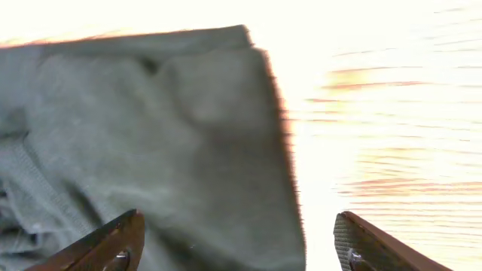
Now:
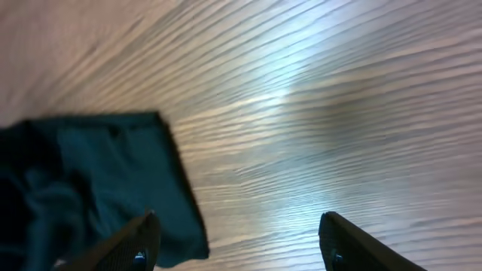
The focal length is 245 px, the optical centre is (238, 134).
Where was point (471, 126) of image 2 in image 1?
out of view
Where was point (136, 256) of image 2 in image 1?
on the gripper
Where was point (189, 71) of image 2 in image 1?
out of view
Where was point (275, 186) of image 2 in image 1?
hidden
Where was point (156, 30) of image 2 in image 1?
out of view
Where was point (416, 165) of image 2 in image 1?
out of view
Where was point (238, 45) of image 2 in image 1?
out of view
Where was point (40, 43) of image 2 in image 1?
out of view
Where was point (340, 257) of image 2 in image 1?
on the gripper
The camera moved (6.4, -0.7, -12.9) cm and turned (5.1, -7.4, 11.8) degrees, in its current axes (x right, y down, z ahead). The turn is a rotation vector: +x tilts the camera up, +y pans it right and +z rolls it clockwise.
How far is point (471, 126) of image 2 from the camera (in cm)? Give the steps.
Match in image 1: out of view, so can't triangulate
Estimated depth ≈ 20.3 cm
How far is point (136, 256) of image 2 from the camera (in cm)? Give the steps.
Match in image 1: it moves with the camera, so can't triangulate
Estimated depth ≈ 7.6 cm
